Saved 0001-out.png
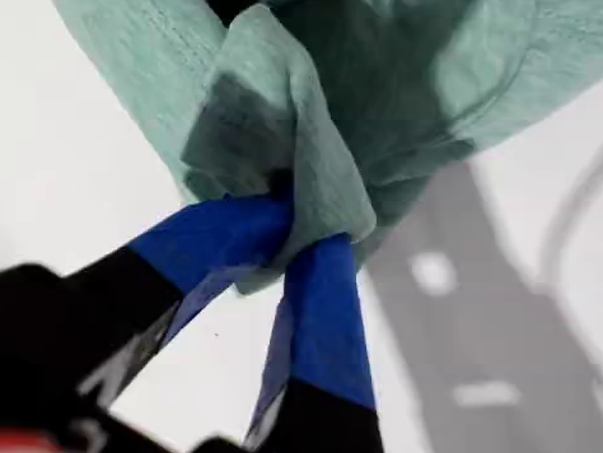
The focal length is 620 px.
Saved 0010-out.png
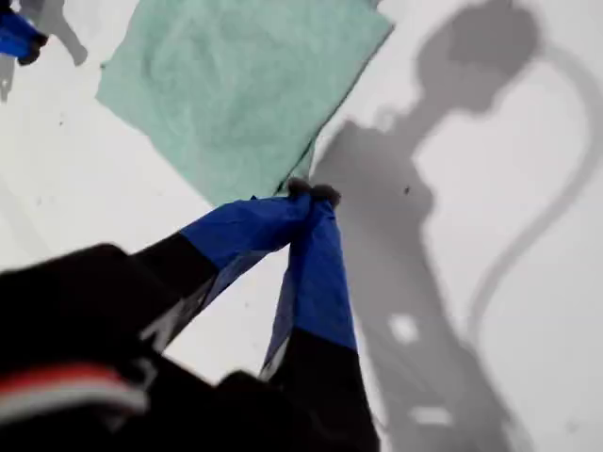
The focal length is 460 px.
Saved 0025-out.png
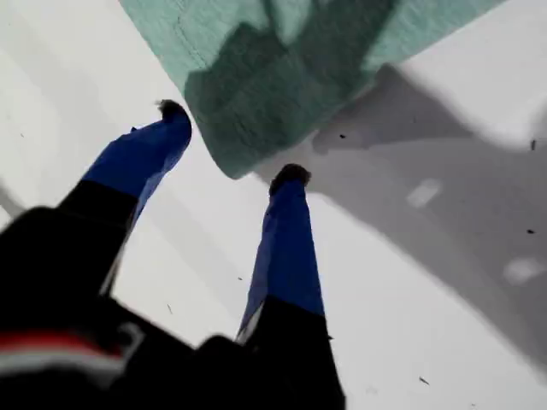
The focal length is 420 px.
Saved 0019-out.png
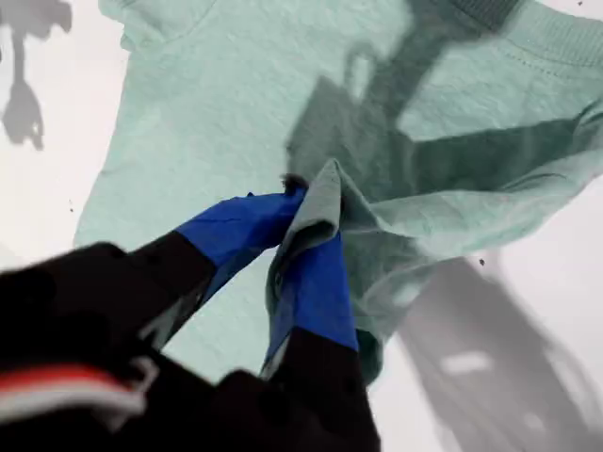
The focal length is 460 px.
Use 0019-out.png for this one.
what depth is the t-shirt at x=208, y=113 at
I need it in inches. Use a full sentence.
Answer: The camera sees the t-shirt at x=208, y=113 at a depth of 11 in.
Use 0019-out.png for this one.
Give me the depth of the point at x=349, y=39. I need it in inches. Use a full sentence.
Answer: The point at x=349, y=39 appears at a camera distance of 9 in.
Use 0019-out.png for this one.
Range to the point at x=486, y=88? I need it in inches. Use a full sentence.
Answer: Along the camera's viewing axis, the point at x=486, y=88 is 8 in out.
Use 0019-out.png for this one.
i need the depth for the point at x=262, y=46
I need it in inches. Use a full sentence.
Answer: The point at x=262, y=46 lies at roughly 10 in from the camera.
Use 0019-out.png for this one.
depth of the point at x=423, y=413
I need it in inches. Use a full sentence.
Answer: The point at x=423, y=413 lies at roughly 10 in from the camera.
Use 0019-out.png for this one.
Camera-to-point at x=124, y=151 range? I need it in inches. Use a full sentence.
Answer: In camera coordinates, the point at x=124, y=151 has a depth of 13 in.
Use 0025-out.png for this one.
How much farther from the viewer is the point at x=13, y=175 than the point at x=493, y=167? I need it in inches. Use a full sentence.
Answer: The extra depth of the point at x=13, y=175 over the point at x=493, y=167 is 6 in.
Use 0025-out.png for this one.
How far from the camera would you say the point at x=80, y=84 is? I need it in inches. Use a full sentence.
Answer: Looking through the camera, the point at x=80, y=84 is about 7 in away.
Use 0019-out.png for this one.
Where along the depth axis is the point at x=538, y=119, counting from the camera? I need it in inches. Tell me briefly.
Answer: The depth of the point at x=538, y=119 is 7 in.
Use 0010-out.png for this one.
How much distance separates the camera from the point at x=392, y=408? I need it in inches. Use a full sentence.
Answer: Relative to the camera, the point at x=392, y=408 sits at a depth of 11 in.
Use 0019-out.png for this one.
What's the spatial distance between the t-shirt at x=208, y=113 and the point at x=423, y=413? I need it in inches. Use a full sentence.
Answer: The Euclidean distance from the t-shirt at x=208, y=113 to the point at x=423, y=413 measures 8 in.
